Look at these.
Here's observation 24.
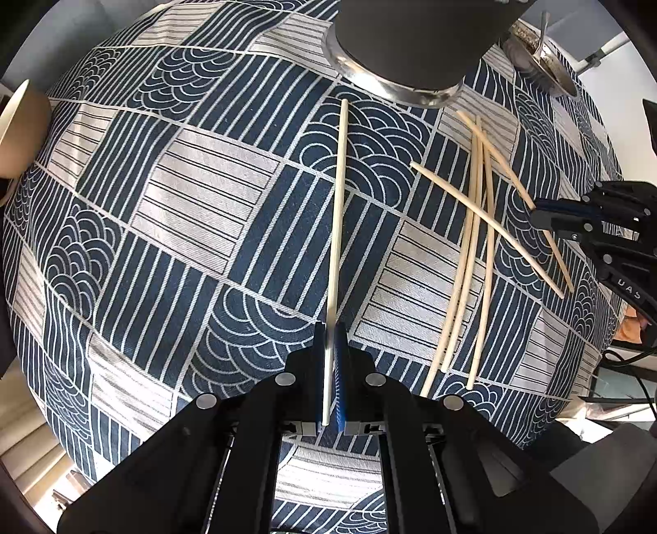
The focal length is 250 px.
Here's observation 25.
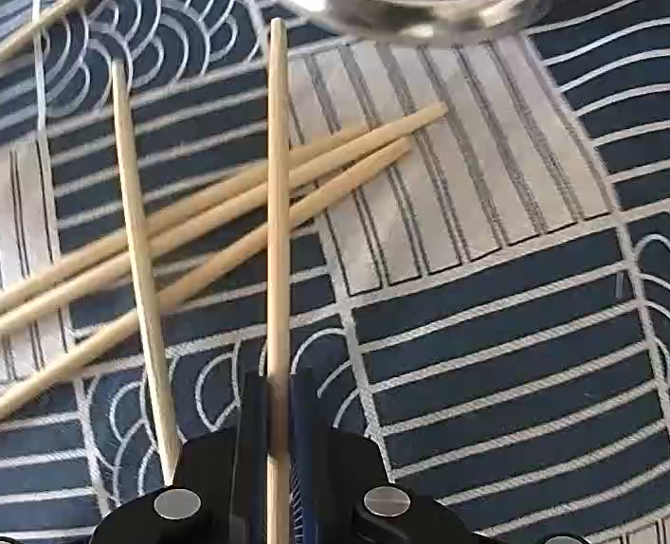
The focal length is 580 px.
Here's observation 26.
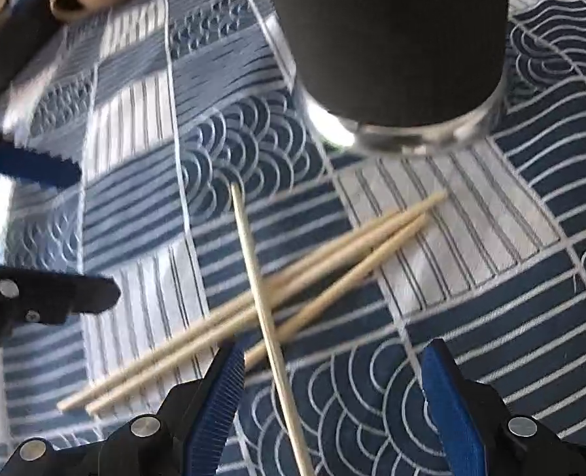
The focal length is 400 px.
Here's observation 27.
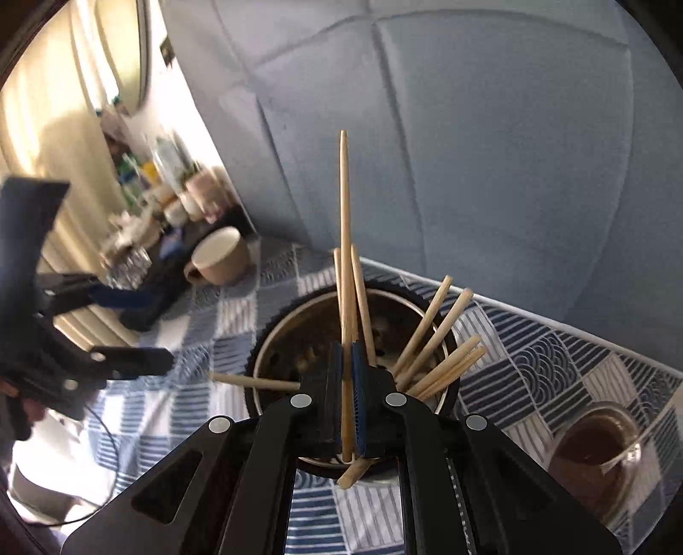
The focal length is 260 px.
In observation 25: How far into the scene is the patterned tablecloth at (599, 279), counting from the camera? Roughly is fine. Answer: About 137 millimeters
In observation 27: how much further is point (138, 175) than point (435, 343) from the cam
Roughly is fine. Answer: About 487 millimeters
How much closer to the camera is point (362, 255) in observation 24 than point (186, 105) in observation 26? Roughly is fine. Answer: 99 millimeters
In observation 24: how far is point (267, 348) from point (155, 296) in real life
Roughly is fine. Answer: About 72 millimeters
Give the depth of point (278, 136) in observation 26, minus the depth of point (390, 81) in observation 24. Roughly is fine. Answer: 73 millimeters
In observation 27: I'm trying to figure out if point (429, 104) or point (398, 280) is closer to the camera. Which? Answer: Point (429, 104)
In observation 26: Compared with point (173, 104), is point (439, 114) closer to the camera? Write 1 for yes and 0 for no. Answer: 1
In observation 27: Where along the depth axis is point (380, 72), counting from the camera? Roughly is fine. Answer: About 166 millimeters
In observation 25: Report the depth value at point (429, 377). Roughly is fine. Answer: About 135 millimeters
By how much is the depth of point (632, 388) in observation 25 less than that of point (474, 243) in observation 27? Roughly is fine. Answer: 115 millimeters
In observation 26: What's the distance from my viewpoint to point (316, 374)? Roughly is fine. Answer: About 143 millimeters
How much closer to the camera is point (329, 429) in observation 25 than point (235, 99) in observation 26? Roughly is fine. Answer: 118 millimeters
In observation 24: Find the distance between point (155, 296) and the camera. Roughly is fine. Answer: About 119 millimeters
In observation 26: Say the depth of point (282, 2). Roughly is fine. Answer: About 136 millimeters
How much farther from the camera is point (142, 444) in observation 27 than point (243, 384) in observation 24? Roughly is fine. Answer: 121 millimeters
